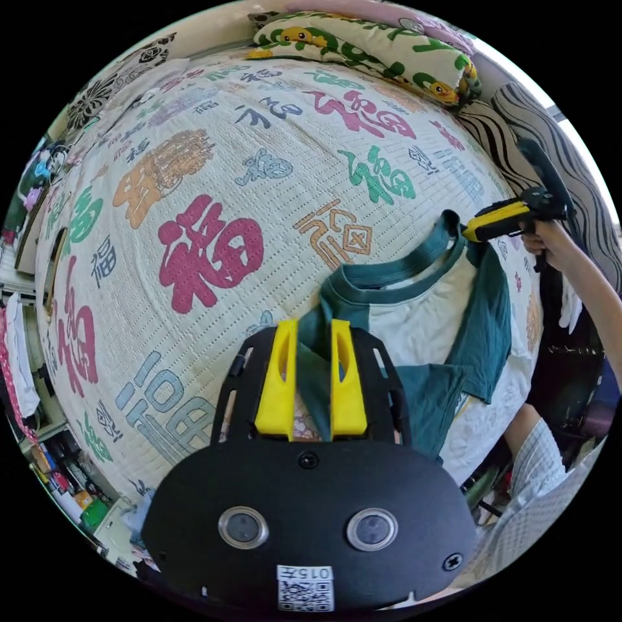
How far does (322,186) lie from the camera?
0.149 meters

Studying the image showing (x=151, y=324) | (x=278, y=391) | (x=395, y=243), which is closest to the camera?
(x=278, y=391)

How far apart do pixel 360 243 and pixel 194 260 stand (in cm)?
14.8

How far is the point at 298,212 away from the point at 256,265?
0.202ft

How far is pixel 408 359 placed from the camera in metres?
0.161

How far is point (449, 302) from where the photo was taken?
0.559 ft

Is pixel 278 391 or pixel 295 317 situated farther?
pixel 295 317

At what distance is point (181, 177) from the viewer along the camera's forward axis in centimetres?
12.6

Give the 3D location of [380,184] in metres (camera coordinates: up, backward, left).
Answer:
(0.144, -0.158, -0.072)

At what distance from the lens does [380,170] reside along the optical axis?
0.159m

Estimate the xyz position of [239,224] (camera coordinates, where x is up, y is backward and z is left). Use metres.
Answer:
(0.081, -0.138, 0.065)

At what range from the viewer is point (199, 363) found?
13.2 centimetres

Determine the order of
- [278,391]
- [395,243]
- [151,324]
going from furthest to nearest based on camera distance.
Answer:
[395,243]
[151,324]
[278,391]

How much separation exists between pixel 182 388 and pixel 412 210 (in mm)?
293

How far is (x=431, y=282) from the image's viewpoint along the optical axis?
16.2 cm

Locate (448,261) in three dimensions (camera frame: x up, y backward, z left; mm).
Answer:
(63, -165, -152)

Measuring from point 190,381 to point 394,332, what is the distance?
0.189m

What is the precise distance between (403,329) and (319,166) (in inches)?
7.32

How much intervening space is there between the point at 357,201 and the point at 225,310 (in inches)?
6.22

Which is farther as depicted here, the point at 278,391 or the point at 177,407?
the point at 177,407

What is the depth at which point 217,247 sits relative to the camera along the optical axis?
0.443ft

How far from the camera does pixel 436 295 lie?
167mm
